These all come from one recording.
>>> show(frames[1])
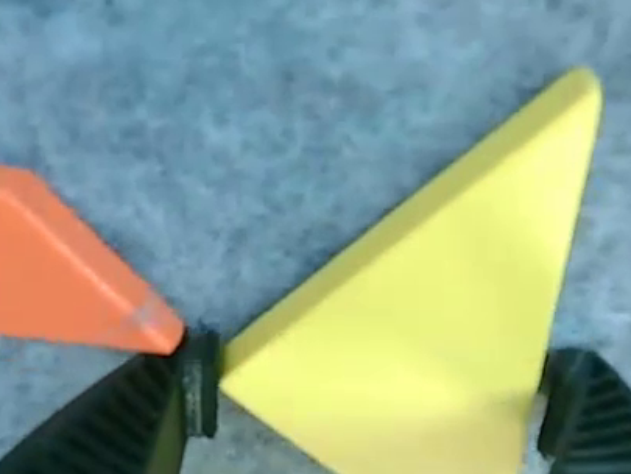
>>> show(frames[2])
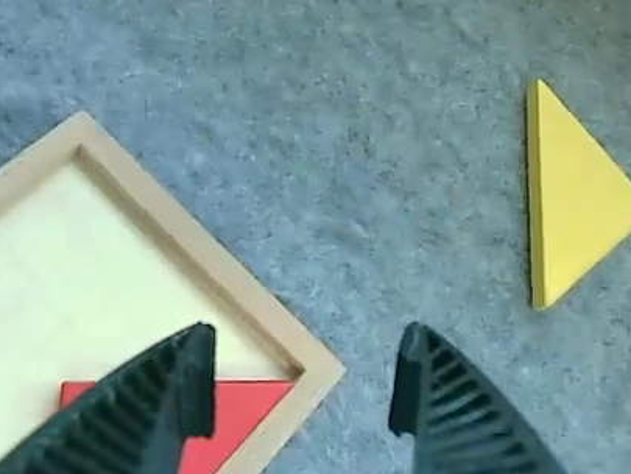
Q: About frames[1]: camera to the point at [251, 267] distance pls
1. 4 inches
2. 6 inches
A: 1. 4 inches
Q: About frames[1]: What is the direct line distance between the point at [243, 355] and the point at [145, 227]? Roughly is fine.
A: 1 inch
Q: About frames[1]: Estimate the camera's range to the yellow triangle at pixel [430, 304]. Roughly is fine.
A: 4 inches
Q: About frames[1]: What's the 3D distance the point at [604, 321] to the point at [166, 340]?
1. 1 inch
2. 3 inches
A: 2. 3 inches
